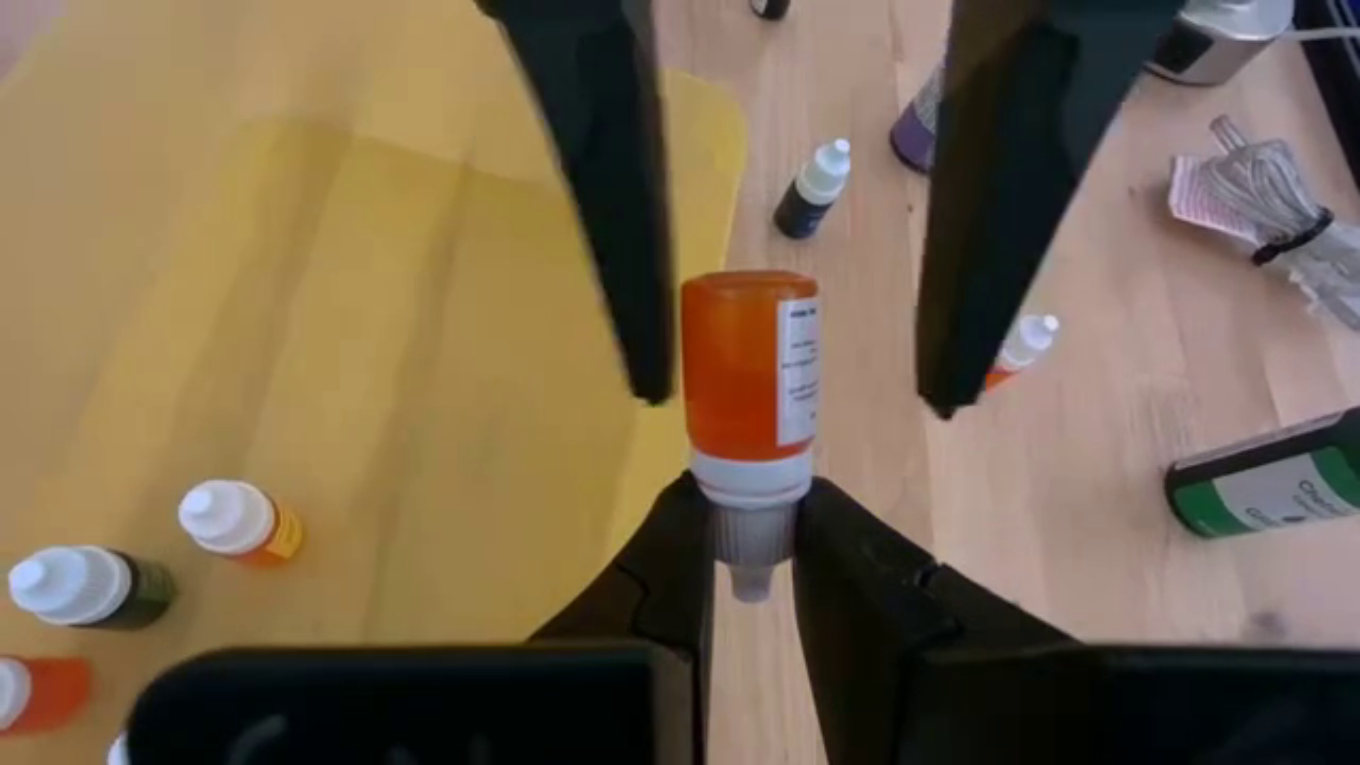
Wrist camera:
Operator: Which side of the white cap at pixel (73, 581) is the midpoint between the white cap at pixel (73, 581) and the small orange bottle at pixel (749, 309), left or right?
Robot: right
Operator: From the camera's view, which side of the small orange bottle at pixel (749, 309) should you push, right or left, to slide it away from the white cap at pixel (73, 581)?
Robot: left
